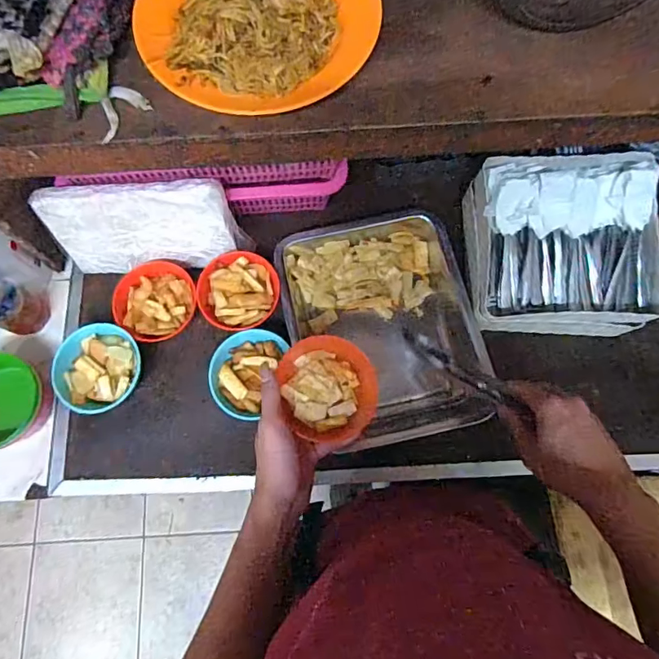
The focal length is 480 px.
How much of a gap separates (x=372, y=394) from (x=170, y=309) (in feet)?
0.964

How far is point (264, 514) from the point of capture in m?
0.477

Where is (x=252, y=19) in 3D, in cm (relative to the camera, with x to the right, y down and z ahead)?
(-6.3, -25.2, 37.1)

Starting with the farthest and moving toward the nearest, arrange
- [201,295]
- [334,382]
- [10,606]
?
[10,606], [201,295], [334,382]

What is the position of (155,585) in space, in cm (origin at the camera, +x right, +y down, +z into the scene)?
(-45.9, 66.4, 131.1)

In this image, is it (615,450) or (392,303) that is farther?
(392,303)

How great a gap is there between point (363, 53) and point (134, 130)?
211mm

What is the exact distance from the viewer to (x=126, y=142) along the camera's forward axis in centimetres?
40.9

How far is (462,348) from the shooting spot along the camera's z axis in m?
0.684

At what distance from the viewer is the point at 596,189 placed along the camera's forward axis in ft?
2.012

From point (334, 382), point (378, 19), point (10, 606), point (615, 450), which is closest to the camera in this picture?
point (378, 19)

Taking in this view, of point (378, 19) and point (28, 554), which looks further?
point (28, 554)

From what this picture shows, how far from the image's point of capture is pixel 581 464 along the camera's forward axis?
0.456 meters

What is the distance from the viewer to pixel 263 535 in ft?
1.544

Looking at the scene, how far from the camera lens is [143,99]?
409mm

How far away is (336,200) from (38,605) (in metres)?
1.335

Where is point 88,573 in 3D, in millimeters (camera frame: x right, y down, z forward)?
(-645, 646, 1325)

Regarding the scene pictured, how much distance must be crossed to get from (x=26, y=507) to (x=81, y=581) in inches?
10.11

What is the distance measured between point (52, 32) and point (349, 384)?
45.1 centimetres

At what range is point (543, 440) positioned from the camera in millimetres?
480

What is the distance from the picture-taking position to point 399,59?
1.392 feet

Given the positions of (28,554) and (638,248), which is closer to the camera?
(638,248)

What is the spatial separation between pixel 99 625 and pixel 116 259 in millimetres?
1129
